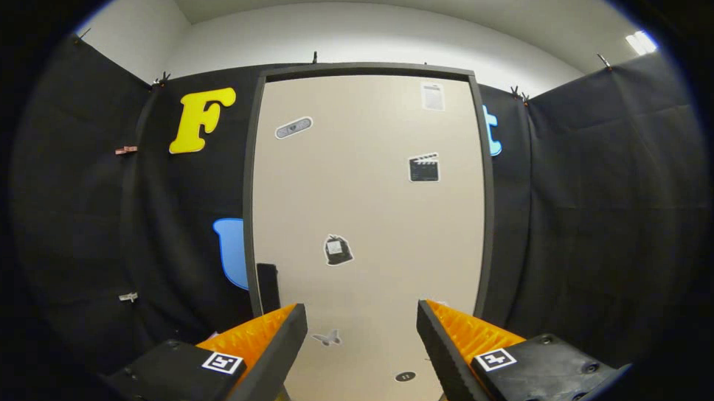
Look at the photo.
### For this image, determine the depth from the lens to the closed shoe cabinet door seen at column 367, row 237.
295 mm

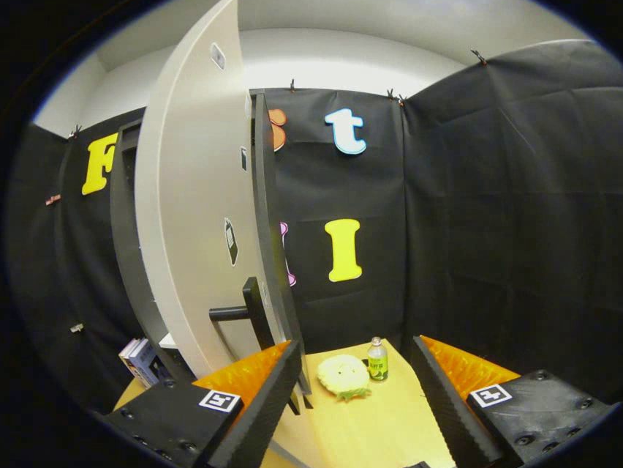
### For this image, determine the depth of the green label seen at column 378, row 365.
593 mm

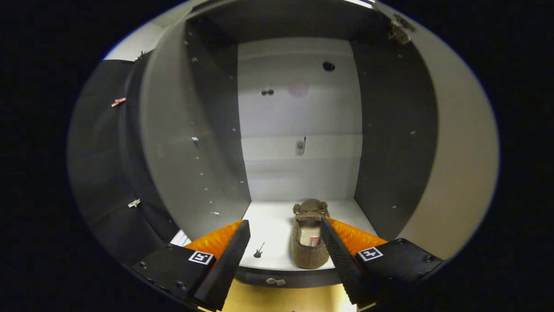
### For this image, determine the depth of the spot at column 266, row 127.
389 mm

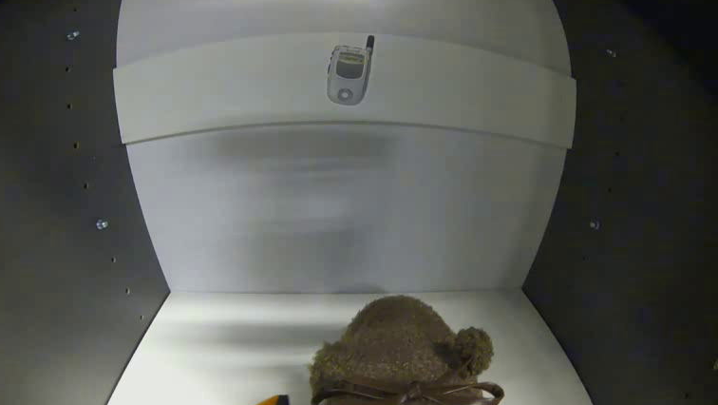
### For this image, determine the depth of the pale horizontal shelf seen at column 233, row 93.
173 mm

